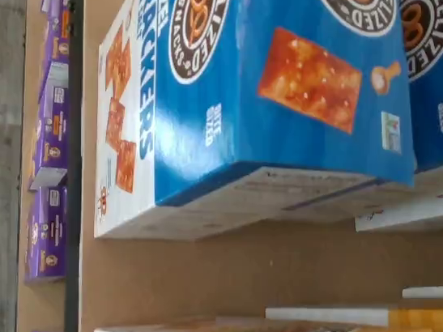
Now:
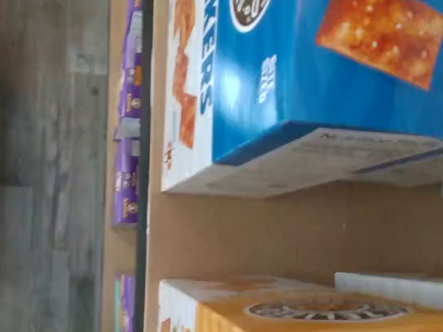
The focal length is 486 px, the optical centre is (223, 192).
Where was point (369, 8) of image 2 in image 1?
[300, 65]
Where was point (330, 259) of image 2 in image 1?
[260, 297]
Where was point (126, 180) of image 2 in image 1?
[44, 231]
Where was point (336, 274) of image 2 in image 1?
[267, 309]
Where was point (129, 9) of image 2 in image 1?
[46, 60]
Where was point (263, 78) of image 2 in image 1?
[209, 124]
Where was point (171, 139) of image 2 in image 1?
[105, 185]
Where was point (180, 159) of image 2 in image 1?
[117, 204]
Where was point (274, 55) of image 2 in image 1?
[219, 104]
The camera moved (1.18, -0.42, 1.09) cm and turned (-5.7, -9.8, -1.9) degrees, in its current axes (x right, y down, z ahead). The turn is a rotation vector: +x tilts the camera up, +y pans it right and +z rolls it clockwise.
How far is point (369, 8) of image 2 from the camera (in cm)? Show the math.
Match in image 1: (300, 65)
Lens distortion: small
Without the rotation = (300, 65) rotated by (5.7, 9.8, 1.9) degrees = (398, 9)
Disparity in x = 398 - 369 = 29 px
Pixels from centre = 398 - 223 = 175 px
Depth = (focal length * move right - pixels from centre * move ahead) / disparity = (486 * 1.18 - 175 * 1.09) / 29 = (573.48 - 190.75) / 29 = 382.73 / 29 = 13.2 cm
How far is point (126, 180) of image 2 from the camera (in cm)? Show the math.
Match in image 1: (44, 231)
Lens distortion: small
Without the rotation = (44, 231) rotated by (5.7, 9.8, 1.9) degrees = (134, 177)
Disparity in x = 134 - 126 = 8 px, too small to triangulate
Estimated depth ≈ 77.3 cm
